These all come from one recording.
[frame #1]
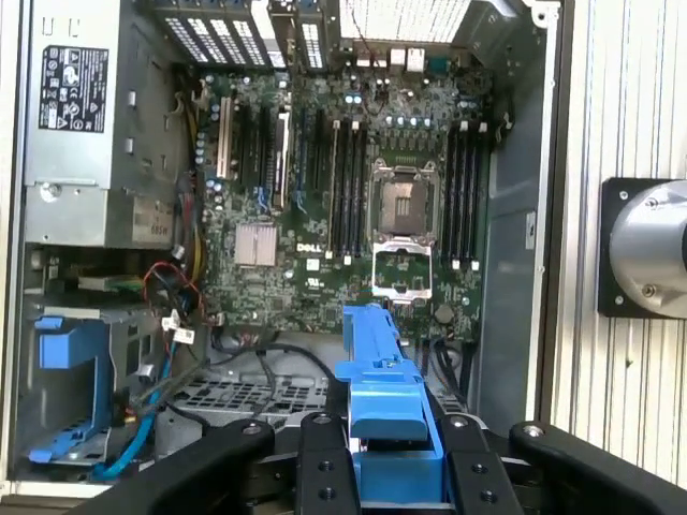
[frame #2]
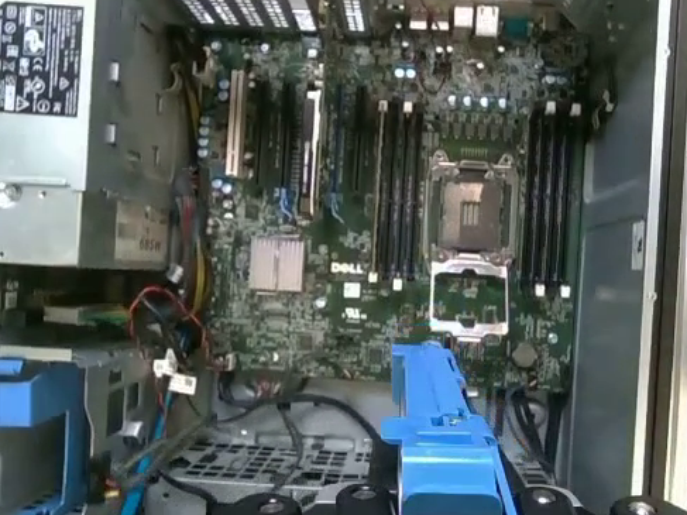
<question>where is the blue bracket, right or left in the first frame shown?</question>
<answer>left</answer>
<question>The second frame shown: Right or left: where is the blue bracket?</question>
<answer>left</answer>
